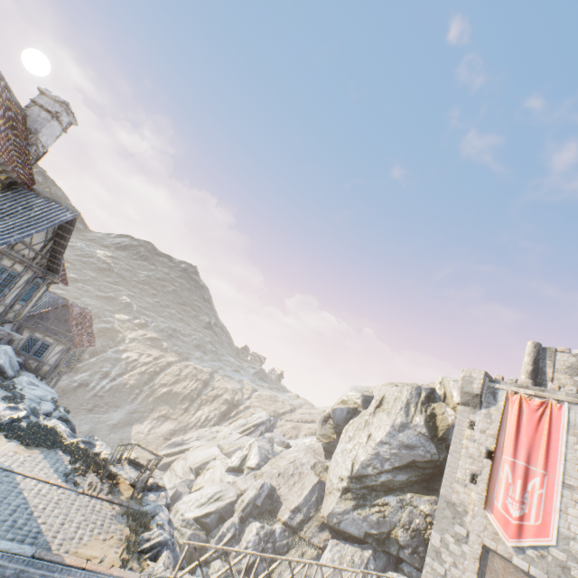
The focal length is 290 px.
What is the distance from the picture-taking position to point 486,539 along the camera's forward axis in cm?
1764

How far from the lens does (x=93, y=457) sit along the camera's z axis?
1427 cm

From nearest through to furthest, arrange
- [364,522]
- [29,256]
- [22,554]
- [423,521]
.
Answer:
[22,554]
[29,256]
[423,521]
[364,522]

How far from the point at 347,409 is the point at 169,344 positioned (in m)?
54.8

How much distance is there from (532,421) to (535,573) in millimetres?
7851

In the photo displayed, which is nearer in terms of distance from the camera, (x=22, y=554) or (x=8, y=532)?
(x=22, y=554)

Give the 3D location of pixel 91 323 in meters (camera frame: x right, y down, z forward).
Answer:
(-20.89, 3.68, 30.59)

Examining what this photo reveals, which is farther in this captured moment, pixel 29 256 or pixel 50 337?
pixel 50 337

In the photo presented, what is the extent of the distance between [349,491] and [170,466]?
2549 centimetres

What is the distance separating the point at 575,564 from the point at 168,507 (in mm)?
20664

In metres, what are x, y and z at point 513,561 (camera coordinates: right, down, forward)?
(12.67, 15.37, 16.31)

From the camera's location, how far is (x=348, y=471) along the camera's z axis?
2594 centimetres

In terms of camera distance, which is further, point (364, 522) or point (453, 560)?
point (364, 522)

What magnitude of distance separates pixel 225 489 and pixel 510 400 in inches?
1126

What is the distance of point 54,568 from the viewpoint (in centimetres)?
795

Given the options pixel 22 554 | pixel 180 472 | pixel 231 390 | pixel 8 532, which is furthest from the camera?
pixel 231 390

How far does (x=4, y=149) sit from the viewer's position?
36.0 ft

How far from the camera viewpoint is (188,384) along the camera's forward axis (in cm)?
5891

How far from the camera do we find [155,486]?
14.1m

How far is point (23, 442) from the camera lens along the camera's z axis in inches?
515

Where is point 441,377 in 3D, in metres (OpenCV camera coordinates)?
(15.79, 9.14, 29.98)

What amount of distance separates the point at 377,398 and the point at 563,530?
57.0 feet

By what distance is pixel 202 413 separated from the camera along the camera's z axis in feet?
172
